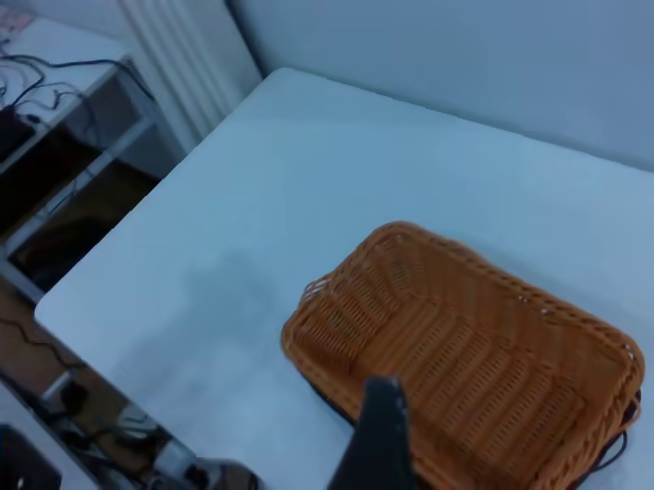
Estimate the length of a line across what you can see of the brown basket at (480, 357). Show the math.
True size: about 33.7 cm
Edge pixels: (306, 289), (603, 451)
Size in the image = sqrt((603 - 306)^2 + (451 - 289)^2) = 338 px
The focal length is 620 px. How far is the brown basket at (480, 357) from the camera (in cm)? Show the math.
Distance from the camera = focal length * true size / size in the image = 620 * 33.7 / 338 = 61.8 cm
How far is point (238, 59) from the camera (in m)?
1.137
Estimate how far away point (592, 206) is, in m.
0.769
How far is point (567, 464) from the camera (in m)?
0.474
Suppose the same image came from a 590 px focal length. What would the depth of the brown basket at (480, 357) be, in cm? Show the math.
Distance from the camera = focal length * true size / size in the image = 590 * 33.7 / 338 = 58.8 cm
